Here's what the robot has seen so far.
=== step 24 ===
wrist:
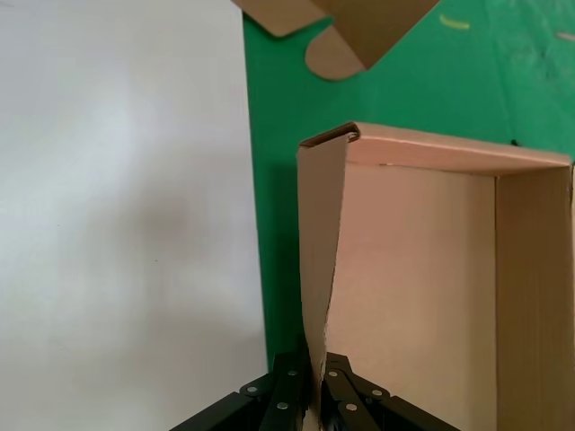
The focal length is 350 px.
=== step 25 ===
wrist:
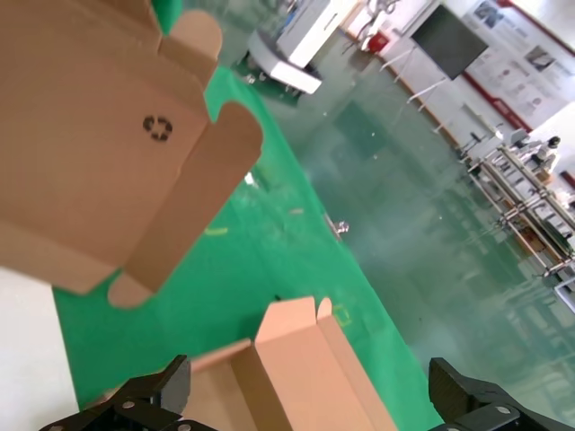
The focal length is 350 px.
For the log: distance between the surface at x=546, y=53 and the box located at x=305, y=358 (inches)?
Approximately 256.1 inches.
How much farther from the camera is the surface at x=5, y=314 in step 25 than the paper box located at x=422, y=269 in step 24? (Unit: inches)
4.6 inches.
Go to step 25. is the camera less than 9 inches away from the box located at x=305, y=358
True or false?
False.
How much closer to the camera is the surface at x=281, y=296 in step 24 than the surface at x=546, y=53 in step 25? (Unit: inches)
192.5 inches.
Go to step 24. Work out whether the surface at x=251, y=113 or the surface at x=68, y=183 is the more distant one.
The surface at x=251, y=113.
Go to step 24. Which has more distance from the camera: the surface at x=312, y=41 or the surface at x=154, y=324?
The surface at x=312, y=41.
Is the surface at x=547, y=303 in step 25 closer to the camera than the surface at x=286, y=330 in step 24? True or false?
False.
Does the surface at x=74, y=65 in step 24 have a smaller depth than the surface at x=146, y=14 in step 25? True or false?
True.
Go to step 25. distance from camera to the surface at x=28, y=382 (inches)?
Approximately 12.0 inches.
